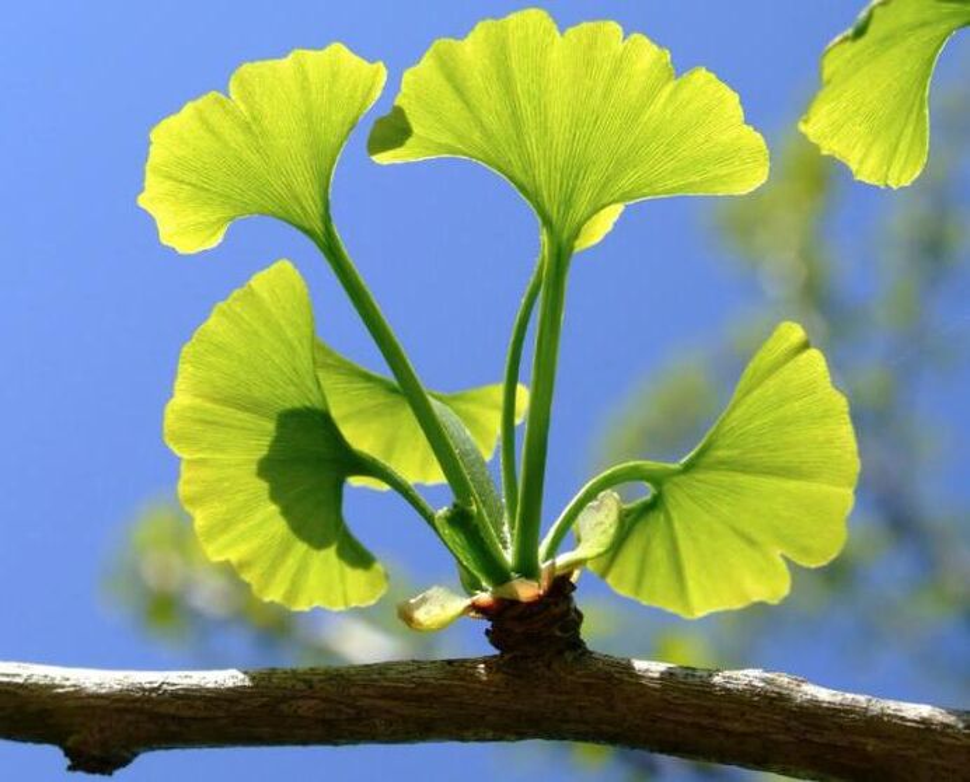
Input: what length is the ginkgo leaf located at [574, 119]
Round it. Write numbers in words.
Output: three centimetres
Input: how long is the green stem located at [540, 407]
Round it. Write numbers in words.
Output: three centimetres
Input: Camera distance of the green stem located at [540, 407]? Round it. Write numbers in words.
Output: sixteen centimetres
